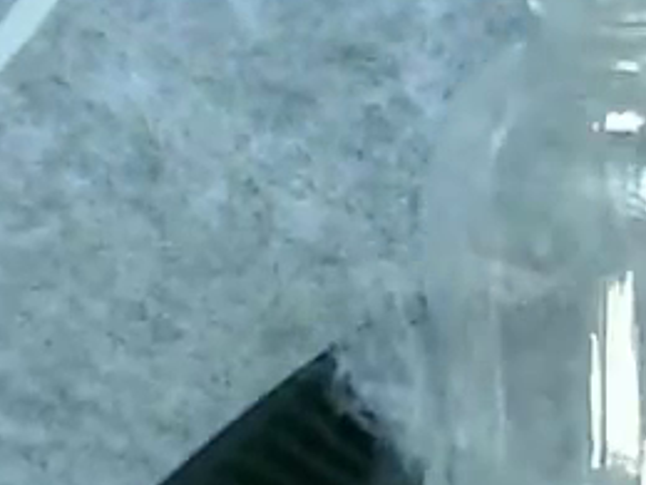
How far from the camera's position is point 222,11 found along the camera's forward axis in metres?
0.122

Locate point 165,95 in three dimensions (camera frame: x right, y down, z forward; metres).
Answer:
(-0.017, -0.016, 0.128)

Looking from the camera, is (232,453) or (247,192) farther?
(247,192)

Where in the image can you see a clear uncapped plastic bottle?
[644, 212]

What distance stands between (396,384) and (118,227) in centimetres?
4.1

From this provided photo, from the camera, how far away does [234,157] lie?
0.428ft

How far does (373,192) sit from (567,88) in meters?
0.028

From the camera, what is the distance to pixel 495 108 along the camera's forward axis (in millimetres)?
115

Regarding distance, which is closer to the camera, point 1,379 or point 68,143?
point 68,143

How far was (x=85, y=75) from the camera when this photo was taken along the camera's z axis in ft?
0.425

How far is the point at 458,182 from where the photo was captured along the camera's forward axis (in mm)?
120

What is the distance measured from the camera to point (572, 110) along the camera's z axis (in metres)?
0.111

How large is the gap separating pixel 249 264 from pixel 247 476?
3.8 centimetres

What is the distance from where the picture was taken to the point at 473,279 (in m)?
0.122

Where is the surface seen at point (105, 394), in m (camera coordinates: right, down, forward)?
(-0.027, 0.019, 0.153)

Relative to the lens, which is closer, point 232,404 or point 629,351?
point 629,351

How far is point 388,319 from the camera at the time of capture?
0.424 feet
